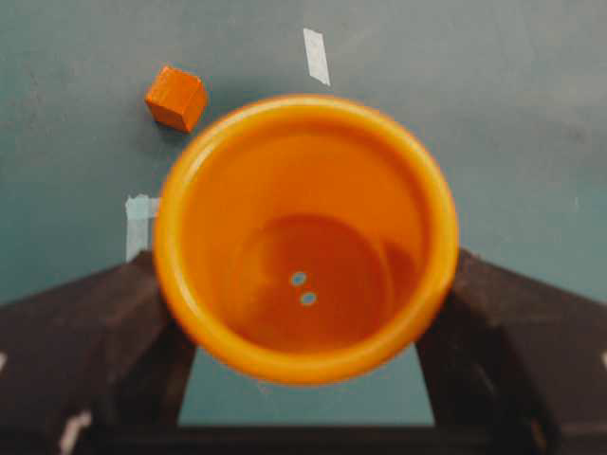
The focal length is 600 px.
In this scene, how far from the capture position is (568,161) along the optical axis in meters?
0.35

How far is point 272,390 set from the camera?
315 millimetres

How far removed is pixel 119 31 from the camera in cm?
38.7

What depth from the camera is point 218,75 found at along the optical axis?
37.5 cm

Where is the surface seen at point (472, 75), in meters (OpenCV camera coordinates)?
(0.111, -0.091, 0.371)

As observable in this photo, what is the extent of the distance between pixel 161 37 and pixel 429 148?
7.19 inches

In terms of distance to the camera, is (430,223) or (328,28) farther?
(328,28)

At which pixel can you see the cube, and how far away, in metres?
(176,97), 0.344 metres

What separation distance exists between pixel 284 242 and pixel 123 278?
2.23 inches

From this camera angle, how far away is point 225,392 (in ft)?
1.03

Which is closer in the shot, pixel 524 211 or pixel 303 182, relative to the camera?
pixel 303 182

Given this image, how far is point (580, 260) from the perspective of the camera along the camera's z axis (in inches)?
13.10

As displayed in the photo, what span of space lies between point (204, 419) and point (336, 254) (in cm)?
18.8

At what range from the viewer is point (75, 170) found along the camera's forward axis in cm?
35.7

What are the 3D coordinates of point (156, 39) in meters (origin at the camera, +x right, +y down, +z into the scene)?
(-0.087, -0.118, 0.385)

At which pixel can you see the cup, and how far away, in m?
(303, 236), 0.160 m

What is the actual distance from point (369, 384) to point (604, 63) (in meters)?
0.24

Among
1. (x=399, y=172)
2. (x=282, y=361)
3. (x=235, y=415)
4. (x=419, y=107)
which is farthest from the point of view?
(x=419, y=107)

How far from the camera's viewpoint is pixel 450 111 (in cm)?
36.3
